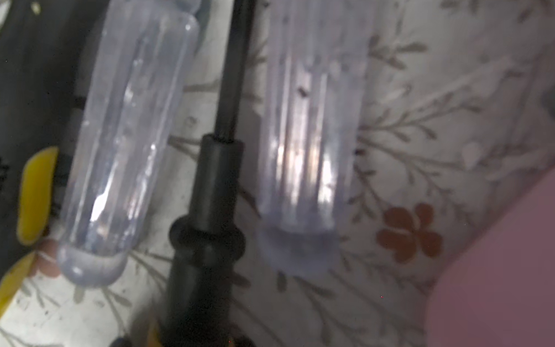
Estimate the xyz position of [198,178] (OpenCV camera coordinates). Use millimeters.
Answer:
(-17, 1, 75)

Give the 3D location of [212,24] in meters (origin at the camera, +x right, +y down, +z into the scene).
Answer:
(-0.014, -0.028, 0.073)

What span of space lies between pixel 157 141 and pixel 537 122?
0.076 m

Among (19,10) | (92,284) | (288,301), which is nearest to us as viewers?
(19,10)

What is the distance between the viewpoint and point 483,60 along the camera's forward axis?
0.273 ft

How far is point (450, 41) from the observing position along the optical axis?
0.266ft

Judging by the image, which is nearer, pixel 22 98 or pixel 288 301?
pixel 22 98

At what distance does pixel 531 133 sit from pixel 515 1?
0.081ft

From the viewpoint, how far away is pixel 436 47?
8.1 centimetres

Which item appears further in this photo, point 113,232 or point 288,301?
point 288,301

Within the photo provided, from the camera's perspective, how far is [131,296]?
0.295ft

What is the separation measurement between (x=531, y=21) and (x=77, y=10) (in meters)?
0.084

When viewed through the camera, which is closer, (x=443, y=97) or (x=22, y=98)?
(x=22, y=98)

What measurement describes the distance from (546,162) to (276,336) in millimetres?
68

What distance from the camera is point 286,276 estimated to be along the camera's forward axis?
0.093m

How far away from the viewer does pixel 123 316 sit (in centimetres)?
9.2

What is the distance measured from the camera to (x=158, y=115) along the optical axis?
70 mm

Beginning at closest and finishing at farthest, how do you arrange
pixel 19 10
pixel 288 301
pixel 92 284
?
pixel 19 10 → pixel 92 284 → pixel 288 301

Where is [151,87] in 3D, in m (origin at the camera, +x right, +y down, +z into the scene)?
(-0.024, -0.015, 0.067)

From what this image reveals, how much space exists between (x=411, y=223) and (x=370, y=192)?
0.038 feet

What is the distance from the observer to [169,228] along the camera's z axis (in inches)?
3.20

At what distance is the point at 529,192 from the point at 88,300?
4.00 inches

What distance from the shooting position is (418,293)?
0.099 meters
